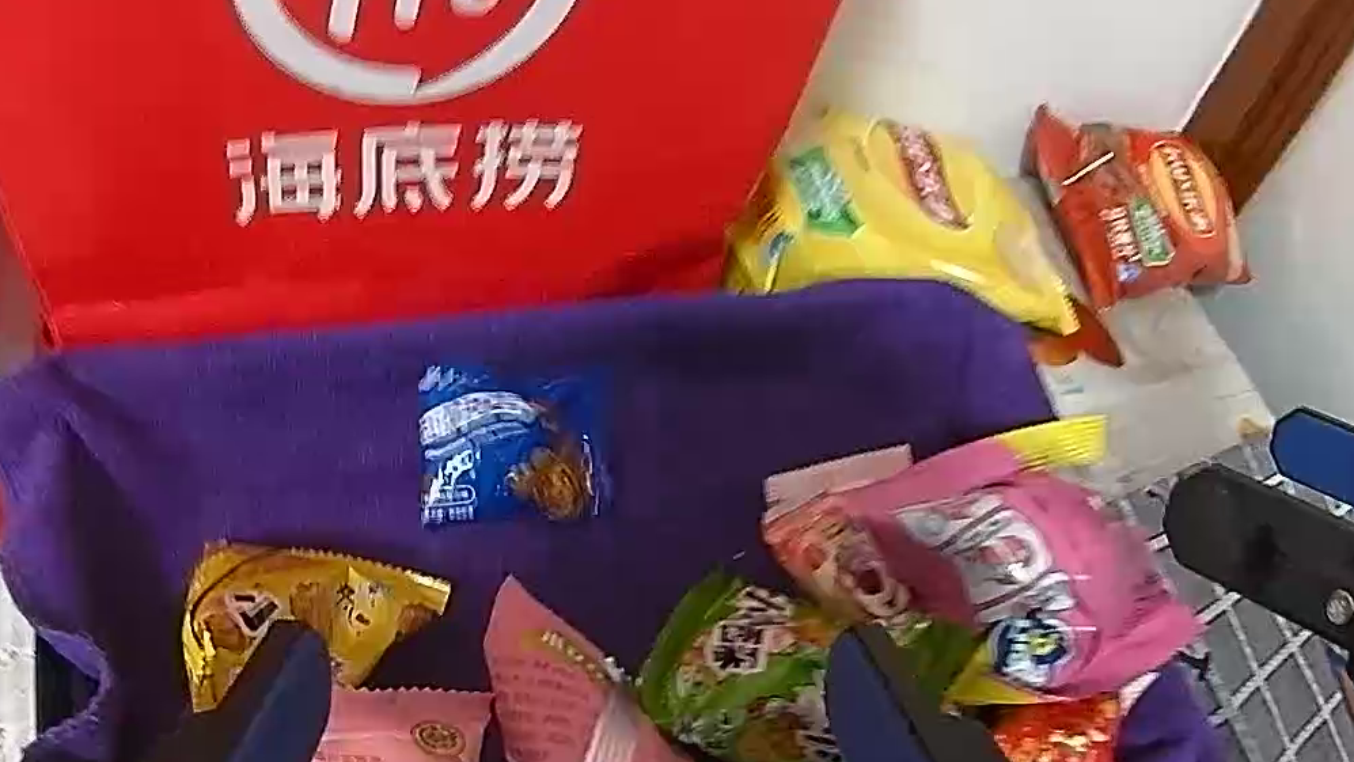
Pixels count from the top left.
Input: To get the yellow packet at 361,605 sliding away from the green packet at 731,678, which side of it do I hit, left or right, camera view?
Output: right
Input: If this photo were flipped upside down, would the yellow packet at 361,605 appear below the small blue packet at 505,451?
Output: no
Input: Moving rightward in the image from the small blue packet at 505,451, is the gripper heading away from or toward the green packet at 731,678?
Output: toward
